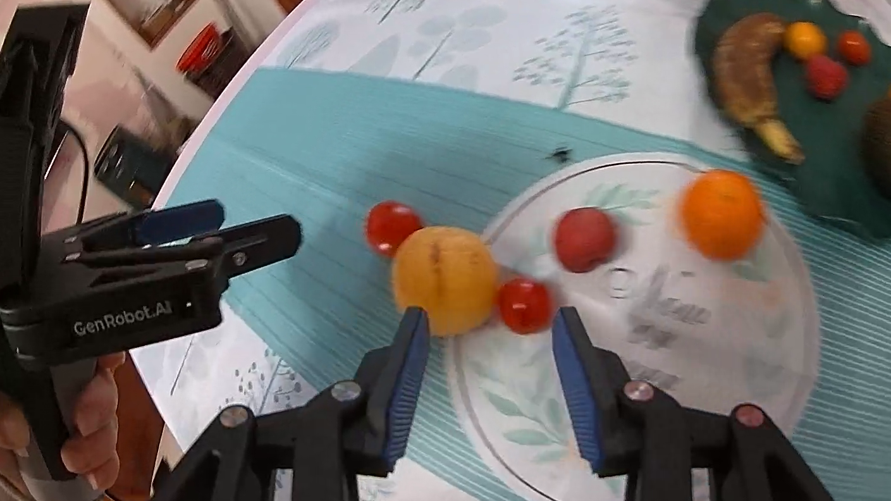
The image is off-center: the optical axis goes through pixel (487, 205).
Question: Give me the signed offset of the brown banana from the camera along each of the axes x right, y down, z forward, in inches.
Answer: (5.7, -3.2, 6.8)

